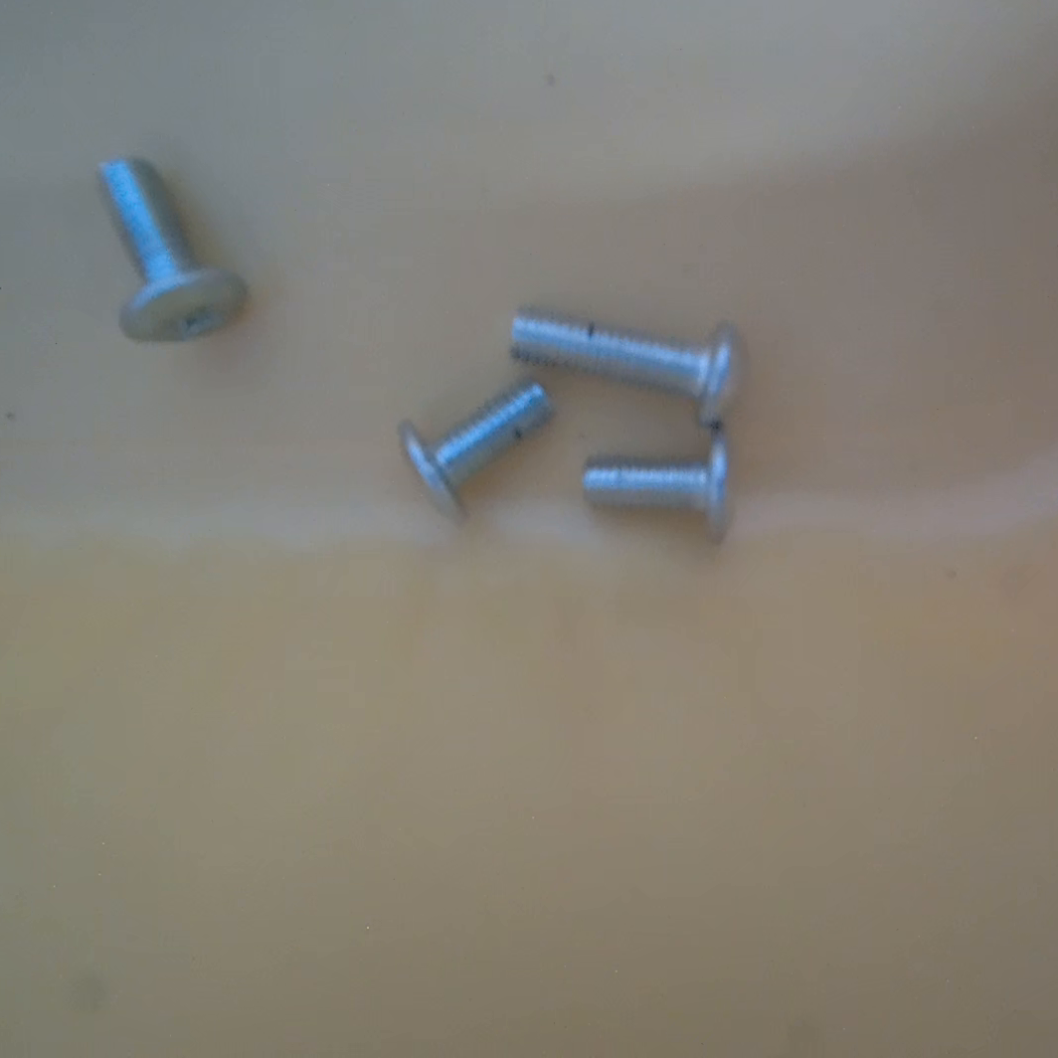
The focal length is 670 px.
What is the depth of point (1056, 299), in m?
0.07
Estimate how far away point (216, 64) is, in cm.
6.4
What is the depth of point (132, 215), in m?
0.07
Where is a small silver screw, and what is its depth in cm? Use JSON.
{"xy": [701, 372], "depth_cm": 6.9}
